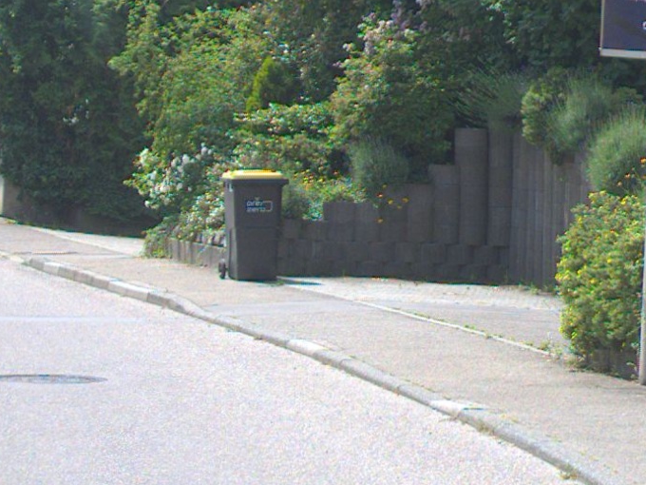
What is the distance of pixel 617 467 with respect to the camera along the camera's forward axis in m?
15.7

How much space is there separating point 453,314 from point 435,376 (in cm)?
627

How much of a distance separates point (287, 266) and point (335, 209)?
152cm

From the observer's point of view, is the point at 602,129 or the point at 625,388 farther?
the point at 602,129

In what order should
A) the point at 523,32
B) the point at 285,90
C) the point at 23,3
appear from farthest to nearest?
the point at 23,3 > the point at 285,90 > the point at 523,32

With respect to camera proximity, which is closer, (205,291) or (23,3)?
(205,291)

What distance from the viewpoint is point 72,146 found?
49212mm

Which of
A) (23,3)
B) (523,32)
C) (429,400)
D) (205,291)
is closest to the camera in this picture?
(429,400)

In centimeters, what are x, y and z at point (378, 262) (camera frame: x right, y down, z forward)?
(57, 21, 3348)

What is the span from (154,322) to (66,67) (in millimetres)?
21742

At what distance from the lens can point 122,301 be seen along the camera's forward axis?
30722mm

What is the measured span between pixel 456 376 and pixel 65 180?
27.8m

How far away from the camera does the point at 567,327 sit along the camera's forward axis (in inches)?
1039

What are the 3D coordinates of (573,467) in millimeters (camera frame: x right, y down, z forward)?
(1229, 1095, 15996)

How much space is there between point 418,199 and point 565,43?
2241mm

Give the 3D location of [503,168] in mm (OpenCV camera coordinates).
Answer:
(1878, -758, 33827)

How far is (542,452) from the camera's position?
16.6 metres

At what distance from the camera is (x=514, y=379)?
69.8 feet

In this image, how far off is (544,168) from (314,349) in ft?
32.1

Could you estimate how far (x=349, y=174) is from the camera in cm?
3461

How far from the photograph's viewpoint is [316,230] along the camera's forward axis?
33.4 metres

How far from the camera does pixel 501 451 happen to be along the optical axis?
1710 cm

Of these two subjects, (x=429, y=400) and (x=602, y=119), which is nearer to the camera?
(x=429, y=400)
